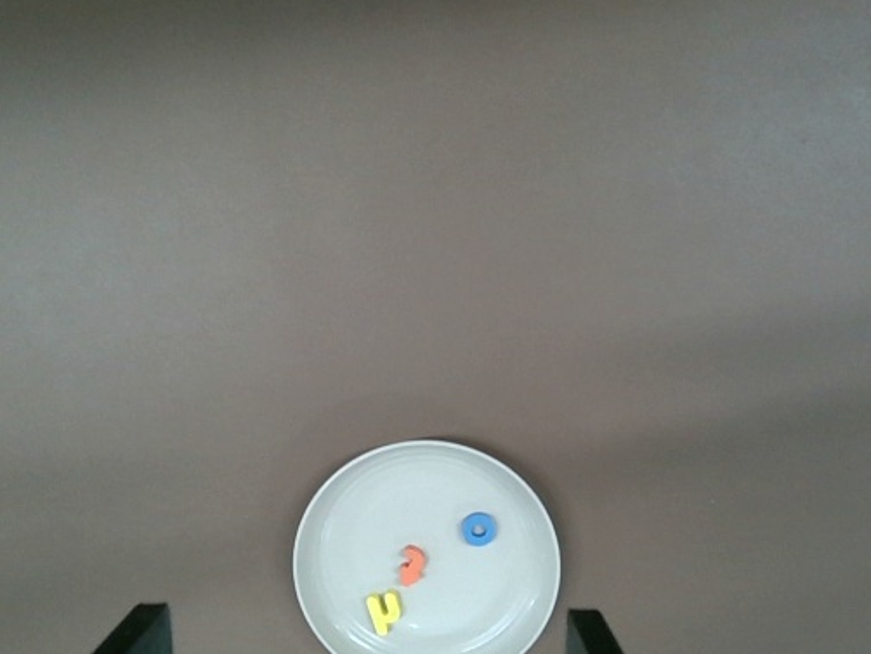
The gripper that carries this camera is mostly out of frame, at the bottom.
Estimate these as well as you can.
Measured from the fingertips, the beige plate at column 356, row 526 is 35.7 cm away.
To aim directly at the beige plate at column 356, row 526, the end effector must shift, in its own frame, down.
